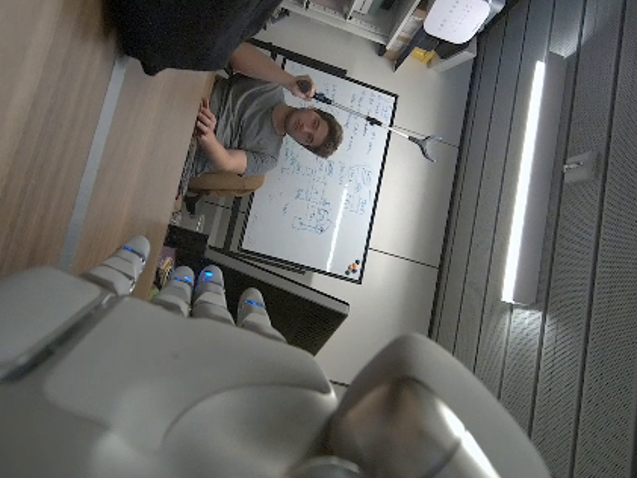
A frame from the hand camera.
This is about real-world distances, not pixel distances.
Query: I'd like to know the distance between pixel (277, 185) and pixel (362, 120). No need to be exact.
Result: roughly 0.7m
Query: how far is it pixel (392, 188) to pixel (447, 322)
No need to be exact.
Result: roughly 0.9m
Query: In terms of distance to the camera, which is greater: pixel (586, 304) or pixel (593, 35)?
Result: pixel (593, 35)
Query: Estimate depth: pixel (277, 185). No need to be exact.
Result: roughly 2.0m
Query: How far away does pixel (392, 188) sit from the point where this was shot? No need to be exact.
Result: roughly 2.5m
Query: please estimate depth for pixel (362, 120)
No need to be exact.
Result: roughly 2.2m
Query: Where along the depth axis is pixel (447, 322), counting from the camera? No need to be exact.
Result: roughly 2.3m
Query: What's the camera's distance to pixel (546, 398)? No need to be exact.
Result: roughly 1.6m
